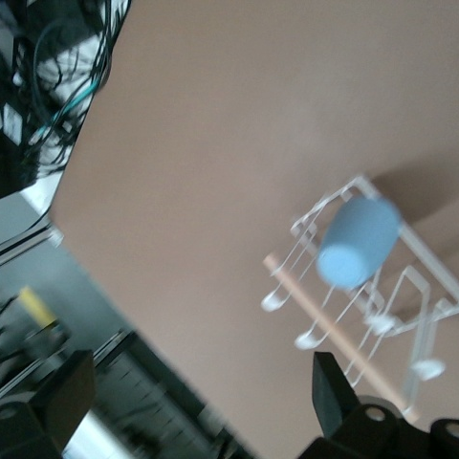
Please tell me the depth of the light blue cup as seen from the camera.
37.4 cm
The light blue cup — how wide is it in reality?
6.6 cm
